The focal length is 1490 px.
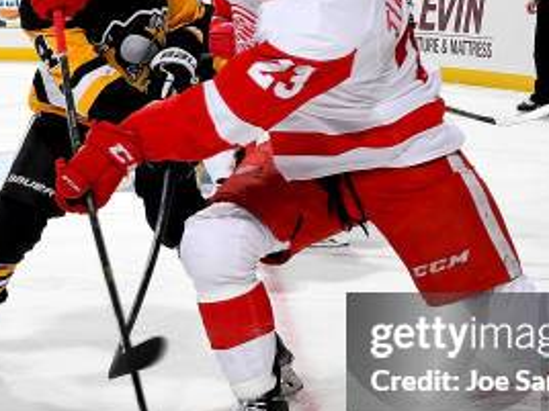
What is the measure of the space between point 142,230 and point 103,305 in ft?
4.24

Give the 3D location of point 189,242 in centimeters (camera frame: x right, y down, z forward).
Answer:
(-15, 6, 259)

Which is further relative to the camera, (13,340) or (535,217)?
(535,217)

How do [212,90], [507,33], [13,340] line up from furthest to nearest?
[507,33] > [13,340] > [212,90]

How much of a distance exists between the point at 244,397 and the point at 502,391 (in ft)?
2.37

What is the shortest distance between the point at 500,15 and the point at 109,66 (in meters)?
8.22

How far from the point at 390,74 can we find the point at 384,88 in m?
0.03

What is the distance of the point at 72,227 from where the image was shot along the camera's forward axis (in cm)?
534

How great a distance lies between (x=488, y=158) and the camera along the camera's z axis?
743 centimetres

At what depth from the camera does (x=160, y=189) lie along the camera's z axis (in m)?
3.48

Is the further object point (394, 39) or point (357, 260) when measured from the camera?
point (357, 260)

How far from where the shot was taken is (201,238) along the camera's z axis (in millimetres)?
2564

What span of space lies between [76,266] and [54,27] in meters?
1.60

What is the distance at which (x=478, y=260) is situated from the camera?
257cm

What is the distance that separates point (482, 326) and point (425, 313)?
1.64 feet

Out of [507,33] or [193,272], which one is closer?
[193,272]

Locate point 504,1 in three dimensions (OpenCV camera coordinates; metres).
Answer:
(1.74, -1.55, 11.30)

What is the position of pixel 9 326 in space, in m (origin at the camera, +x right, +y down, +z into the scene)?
(-0.70, 0.32, 3.91)

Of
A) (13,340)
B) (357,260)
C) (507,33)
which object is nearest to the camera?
(13,340)

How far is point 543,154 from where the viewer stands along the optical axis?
24.8ft

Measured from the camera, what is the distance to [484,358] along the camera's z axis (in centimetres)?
280

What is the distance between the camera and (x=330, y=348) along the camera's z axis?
12.2ft

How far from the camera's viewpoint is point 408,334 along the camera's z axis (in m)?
3.14
